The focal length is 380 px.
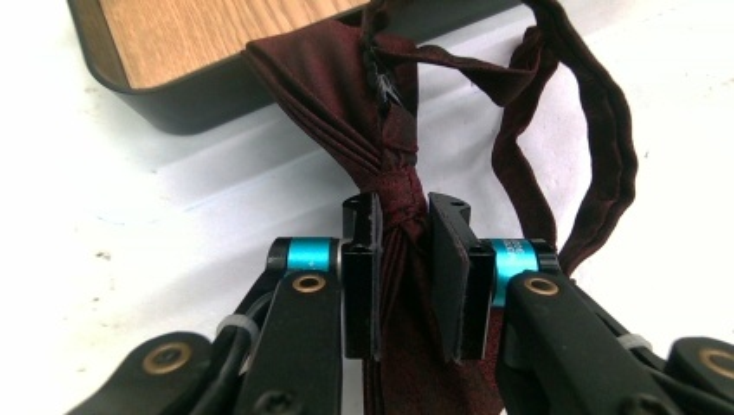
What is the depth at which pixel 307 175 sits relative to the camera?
13.8cm

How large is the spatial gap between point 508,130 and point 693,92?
3.20 inches

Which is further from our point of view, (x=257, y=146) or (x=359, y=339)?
(x=257, y=146)

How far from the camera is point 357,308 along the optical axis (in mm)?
74

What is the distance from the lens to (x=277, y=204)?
13.5 centimetres

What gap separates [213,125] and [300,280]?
0.10m

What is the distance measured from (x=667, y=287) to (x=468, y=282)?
10.5 cm

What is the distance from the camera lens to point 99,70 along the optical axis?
11.3 centimetres

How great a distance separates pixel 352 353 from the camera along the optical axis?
0.08 m

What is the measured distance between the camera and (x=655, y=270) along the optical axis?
13.1 centimetres

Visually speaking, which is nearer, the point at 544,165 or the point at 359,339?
the point at 359,339

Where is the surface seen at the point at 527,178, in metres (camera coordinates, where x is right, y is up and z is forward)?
(0.055, 0.010, 0.130)

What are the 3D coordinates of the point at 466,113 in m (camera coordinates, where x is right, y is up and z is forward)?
(0.038, 0.037, 0.146)

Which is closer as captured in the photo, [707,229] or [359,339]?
[359,339]

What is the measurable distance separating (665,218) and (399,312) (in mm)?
114

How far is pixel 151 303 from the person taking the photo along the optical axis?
4.93 inches

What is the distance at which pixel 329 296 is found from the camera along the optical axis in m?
0.06
